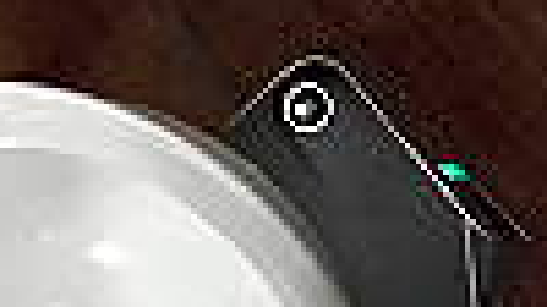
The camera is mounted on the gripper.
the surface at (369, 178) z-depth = 51.6 centimetres
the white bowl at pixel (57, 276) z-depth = 15.7 centimetres
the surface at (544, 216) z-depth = 73.8 centimetres
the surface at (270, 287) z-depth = 12.7 centimetres
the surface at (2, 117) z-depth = 13.1 centimetres
